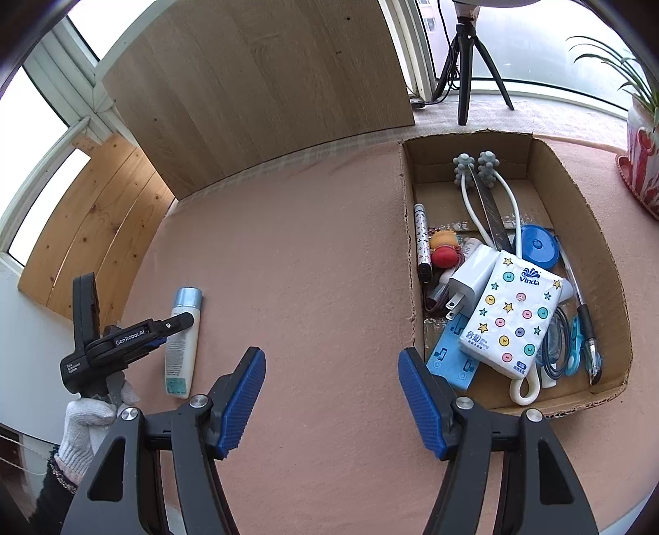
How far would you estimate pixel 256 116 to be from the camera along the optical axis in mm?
358

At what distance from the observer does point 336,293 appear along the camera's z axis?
24.8 centimetres

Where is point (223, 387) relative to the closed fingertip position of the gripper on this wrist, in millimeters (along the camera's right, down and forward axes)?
(-41, 1, -46)

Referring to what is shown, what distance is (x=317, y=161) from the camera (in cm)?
36.7

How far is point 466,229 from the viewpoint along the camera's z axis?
219 mm

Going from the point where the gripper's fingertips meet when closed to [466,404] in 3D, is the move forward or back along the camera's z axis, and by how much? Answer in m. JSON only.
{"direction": "back", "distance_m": 0.059}

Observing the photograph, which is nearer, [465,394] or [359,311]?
[465,394]

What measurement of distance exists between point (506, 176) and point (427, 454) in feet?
0.980

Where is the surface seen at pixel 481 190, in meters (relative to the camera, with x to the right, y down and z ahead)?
(0.140, -0.089, 0.194)

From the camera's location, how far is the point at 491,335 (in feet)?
0.440

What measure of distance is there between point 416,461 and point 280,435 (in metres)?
0.121

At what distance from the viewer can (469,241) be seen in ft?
0.647

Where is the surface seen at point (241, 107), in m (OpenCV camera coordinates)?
(-0.155, -0.311, 0.342)

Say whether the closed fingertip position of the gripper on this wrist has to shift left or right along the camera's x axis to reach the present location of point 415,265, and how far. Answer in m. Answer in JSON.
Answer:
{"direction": "right", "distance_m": 0.060}

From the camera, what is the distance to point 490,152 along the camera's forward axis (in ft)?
0.629

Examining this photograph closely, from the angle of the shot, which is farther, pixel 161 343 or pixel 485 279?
pixel 161 343

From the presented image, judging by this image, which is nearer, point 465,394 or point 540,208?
point 465,394

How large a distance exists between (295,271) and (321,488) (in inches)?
8.73

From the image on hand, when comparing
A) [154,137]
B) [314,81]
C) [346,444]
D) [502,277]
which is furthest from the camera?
[154,137]

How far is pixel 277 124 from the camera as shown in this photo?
370 millimetres

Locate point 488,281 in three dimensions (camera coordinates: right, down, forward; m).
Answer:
(0.112, -0.003, 0.156)

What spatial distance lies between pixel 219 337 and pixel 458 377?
0.826 ft

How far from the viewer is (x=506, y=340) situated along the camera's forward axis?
127mm

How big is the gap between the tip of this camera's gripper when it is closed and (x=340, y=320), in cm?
10.4

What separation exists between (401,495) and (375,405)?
0.083m

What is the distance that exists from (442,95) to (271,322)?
1.652 ft

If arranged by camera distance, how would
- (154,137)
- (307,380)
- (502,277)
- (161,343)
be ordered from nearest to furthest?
(502,277), (307,380), (161,343), (154,137)
